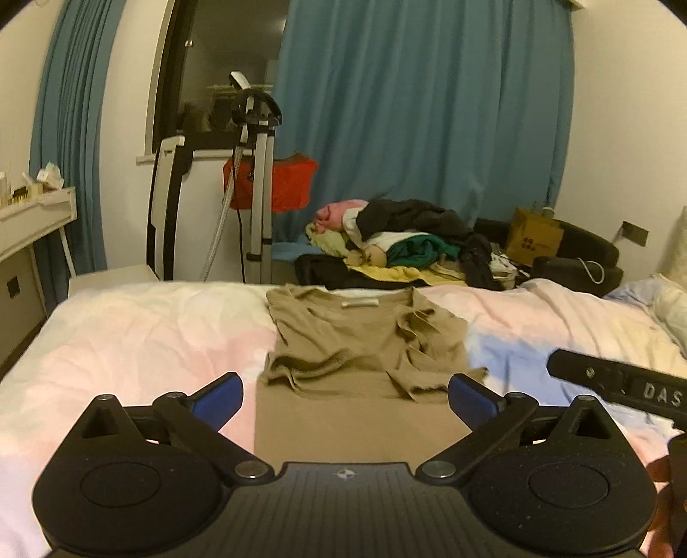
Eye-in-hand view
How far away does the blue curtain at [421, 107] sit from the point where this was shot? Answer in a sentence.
The blue curtain at [421, 107] sits 1305 millimeters from the camera.

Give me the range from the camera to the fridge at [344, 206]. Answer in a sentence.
I can't spot any fridge.

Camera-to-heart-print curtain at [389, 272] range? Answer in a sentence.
I don't see a heart-print curtain.

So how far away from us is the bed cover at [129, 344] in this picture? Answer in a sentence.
The depth of the bed cover at [129, 344] is 346 millimeters.

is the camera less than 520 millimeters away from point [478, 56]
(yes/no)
No

